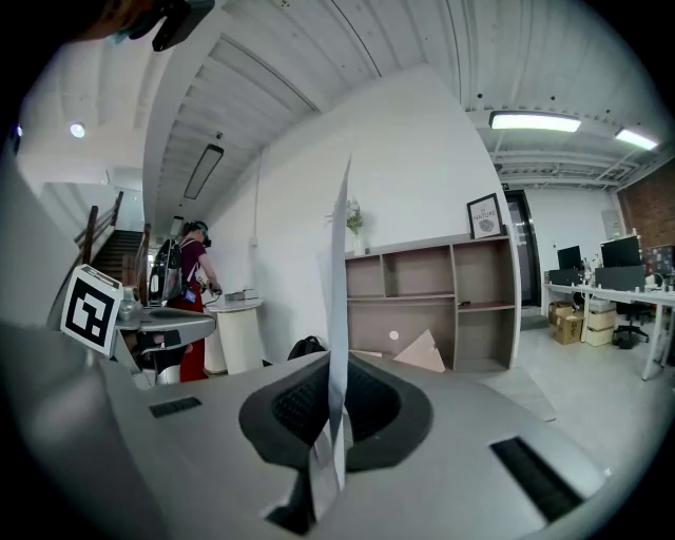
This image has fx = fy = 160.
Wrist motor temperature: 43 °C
Which one is less deep in the scene, point (466, 181) or point (383, 139)?
Answer: point (466, 181)
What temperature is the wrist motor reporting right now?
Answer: The wrist motor is reporting 43 °C.
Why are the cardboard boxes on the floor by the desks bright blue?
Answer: They're brown, not blue.
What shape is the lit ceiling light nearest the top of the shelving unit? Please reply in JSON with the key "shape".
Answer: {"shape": "rectangular"}
Measure the straight-line distance from point (466, 181) to the white wall at (422, 179). [m]
Answer: about 0.227 m
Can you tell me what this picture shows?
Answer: It is a fisheye view of a bright white room with an empty shelving unit, a person standing near a white counter on the left, and desks with monitors on the right.
How far does the camera sit from the white wall at (422, 179)? [m]
Answer: about 0.717 m
